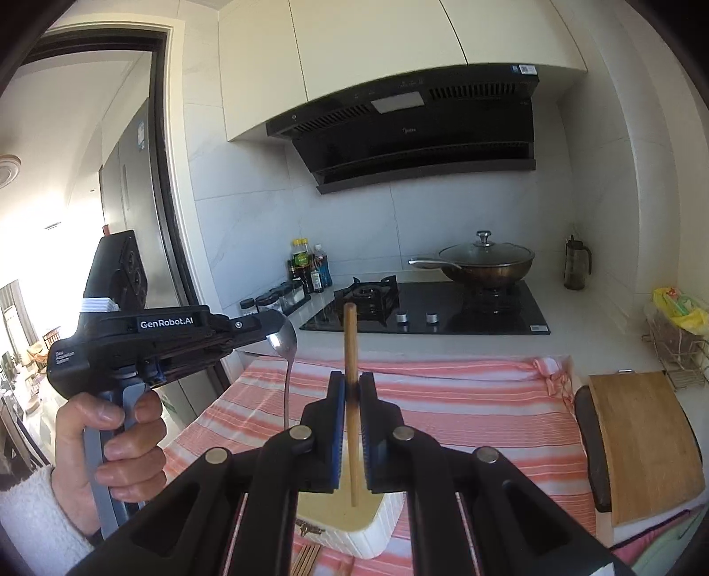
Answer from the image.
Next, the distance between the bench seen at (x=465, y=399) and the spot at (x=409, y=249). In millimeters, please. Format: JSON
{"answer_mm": 751}

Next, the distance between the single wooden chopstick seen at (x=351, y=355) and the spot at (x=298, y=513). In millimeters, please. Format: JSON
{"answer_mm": 245}

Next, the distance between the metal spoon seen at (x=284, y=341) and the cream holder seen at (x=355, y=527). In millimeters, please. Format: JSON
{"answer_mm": 207}

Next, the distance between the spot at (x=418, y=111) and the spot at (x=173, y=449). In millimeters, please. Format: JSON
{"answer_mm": 1193}

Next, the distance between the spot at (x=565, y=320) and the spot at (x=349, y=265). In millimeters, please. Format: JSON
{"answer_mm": 934}

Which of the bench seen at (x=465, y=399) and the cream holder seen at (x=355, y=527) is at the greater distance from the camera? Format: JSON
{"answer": "bench"}

